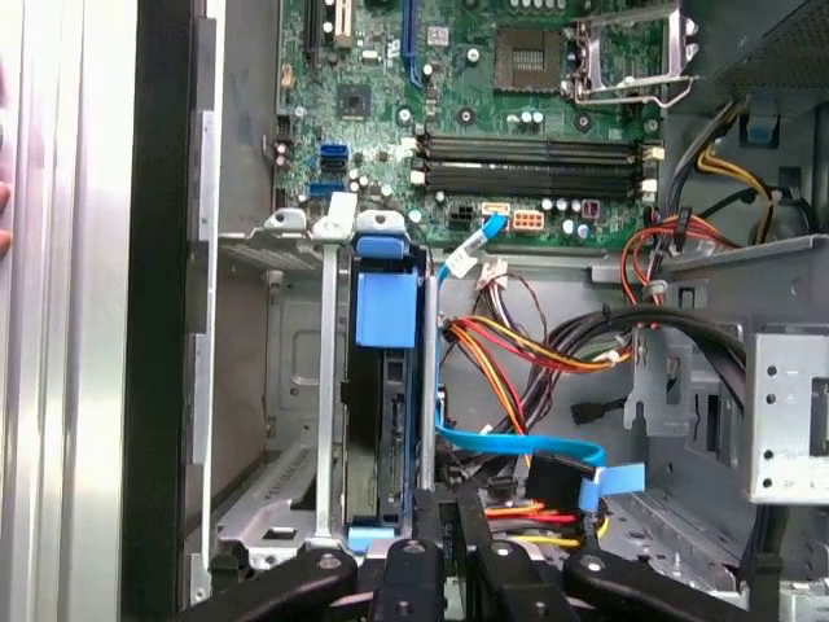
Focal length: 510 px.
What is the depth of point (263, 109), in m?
0.303
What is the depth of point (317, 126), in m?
0.322
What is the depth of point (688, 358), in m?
0.284
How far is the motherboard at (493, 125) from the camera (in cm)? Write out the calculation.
True size: about 24.2 cm
Edge pixels: (276, 125), (659, 125)
Size in the image = 659 - 276 = 383 px
Distance from the camera = focal length * true size / size in the image = 510 * 24.2 / 383 = 32.2 cm
